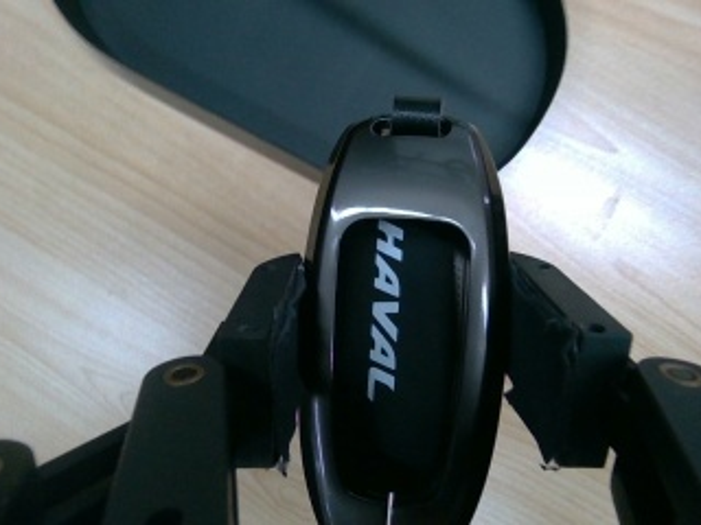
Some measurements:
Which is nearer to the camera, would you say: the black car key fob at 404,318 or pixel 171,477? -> The black car key fob at 404,318 and pixel 171,477 differ in depth, and the closer of them is pixel 171,477.
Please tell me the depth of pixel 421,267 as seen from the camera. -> The camera is separated from pixel 421,267 by 3.2 inches.
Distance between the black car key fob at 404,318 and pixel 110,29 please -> distance from the black car key fob at 404,318 to pixel 110,29 is roughly 11.7 inches
